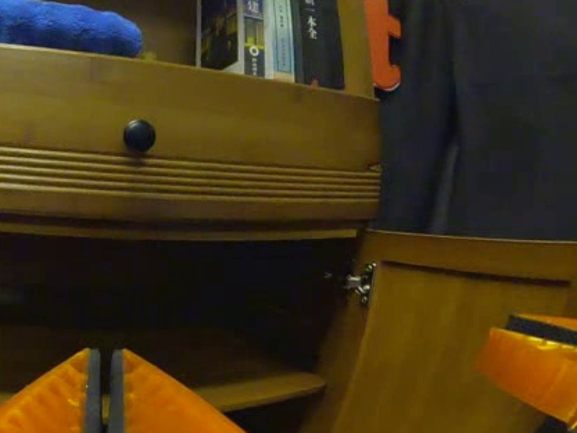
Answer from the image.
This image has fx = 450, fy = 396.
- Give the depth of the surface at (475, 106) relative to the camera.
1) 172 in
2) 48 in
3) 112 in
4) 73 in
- 2
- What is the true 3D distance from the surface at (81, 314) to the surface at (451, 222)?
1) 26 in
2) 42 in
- 2
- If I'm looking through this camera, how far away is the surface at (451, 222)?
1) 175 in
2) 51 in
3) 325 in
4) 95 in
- 2
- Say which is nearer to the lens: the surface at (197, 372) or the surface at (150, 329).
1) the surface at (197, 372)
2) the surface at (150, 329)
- 1
